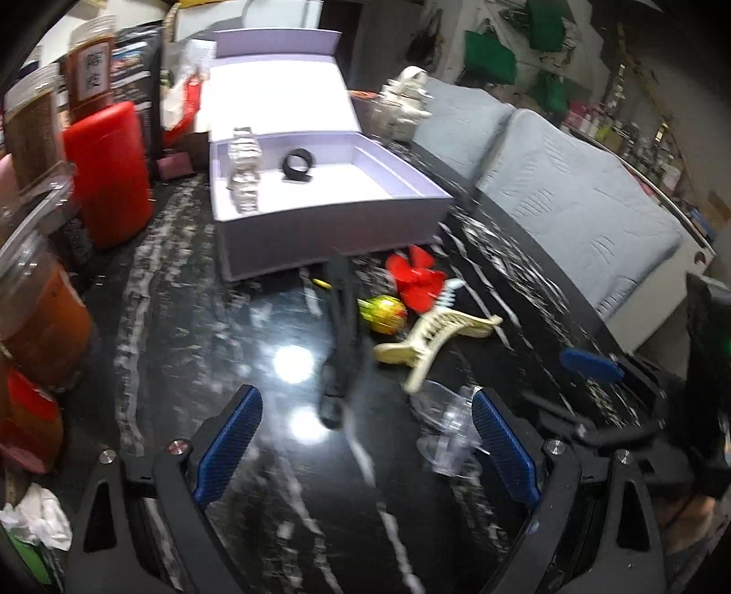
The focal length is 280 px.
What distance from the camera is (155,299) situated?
18.8 cm

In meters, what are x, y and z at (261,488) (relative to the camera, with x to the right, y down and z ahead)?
(-0.056, 0.098, 0.124)

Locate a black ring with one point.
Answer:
(299, 164)

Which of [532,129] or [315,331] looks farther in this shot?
[532,129]

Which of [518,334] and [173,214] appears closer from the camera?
[518,334]

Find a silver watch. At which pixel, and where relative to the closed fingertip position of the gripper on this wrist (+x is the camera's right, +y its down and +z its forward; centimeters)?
[245,168], offset (-13.7, -19.7, 14.2)

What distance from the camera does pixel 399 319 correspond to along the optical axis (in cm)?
19.4

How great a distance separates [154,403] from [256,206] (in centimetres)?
22.6

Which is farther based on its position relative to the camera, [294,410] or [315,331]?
[315,331]

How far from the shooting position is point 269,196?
30.6 cm

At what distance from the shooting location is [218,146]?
29.0 cm

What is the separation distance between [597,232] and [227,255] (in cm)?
57.8

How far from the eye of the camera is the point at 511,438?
0.246 feet

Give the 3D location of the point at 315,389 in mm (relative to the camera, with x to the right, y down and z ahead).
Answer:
(-30, 51, 171)

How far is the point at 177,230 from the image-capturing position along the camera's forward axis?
9.80 inches

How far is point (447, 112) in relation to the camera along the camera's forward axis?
0.730 metres

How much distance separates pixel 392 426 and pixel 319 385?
53 millimetres

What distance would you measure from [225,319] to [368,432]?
0.425 feet

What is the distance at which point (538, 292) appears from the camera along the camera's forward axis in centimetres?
28.4

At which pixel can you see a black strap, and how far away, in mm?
[340, 328], 183 mm

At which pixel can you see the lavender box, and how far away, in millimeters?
(329,228), 225 millimeters
